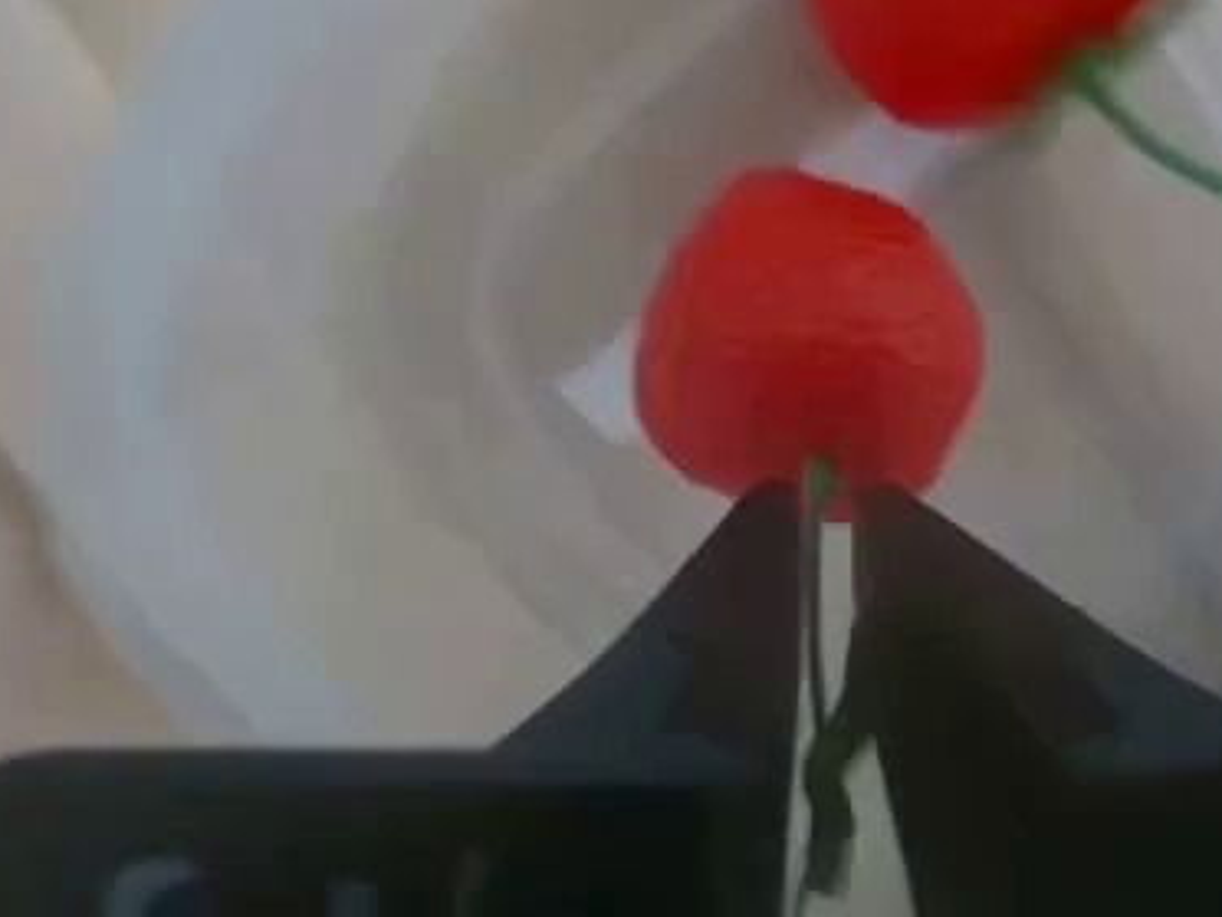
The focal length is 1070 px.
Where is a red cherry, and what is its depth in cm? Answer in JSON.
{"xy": [806, 343], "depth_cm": 10.3}
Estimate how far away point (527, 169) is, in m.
0.141
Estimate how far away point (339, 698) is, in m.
0.158
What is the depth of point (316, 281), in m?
0.142
